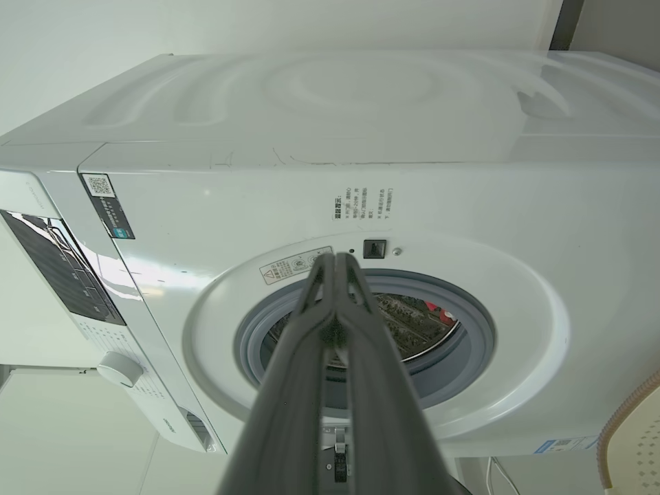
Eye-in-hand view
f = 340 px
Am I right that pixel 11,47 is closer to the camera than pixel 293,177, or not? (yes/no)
no
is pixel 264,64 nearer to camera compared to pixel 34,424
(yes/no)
yes
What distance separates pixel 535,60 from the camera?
It's about 59.5cm away.
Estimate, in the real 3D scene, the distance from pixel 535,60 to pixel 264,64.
48.5cm or so.
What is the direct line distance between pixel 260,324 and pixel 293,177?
It comes to 20.8cm.
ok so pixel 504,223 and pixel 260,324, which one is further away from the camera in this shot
It's pixel 260,324.
